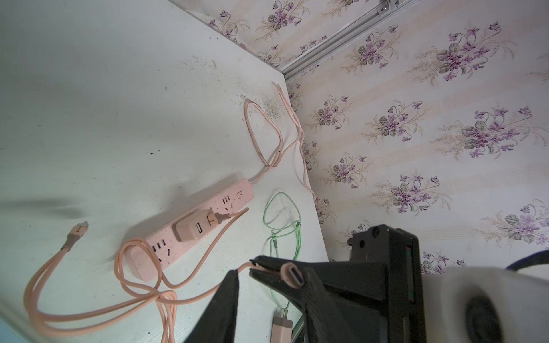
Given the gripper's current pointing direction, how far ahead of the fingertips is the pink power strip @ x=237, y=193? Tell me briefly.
Around 250 mm to go.
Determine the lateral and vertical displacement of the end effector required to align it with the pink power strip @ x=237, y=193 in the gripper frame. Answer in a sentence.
Move the gripper 65 mm to the left and 120 mm down.
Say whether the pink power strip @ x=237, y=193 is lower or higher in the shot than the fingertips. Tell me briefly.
In the shot, the pink power strip @ x=237, y=193 appears higher than the fingertips.
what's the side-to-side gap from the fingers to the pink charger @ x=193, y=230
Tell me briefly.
Close to 97 mm to the left.
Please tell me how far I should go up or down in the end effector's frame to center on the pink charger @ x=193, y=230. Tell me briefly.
Shift 85 mm down.
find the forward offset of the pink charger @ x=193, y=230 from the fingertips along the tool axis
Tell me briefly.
About 120 mm, forward only.
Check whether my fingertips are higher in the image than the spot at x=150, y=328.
Yes.
